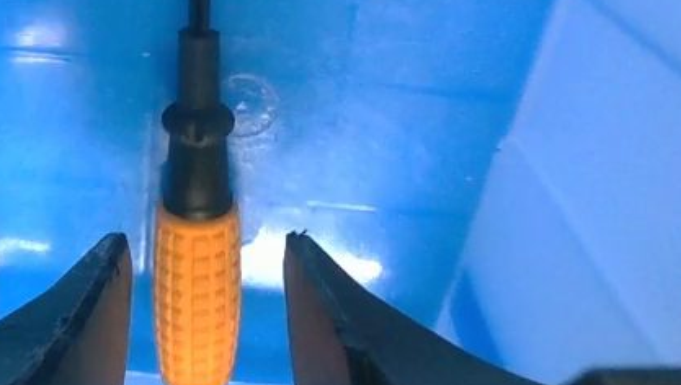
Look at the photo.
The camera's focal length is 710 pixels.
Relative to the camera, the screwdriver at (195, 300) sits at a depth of 6.5 inches.
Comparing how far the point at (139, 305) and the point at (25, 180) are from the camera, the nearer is the point at (25, 180).
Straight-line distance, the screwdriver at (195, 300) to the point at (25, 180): 2.1 inches.
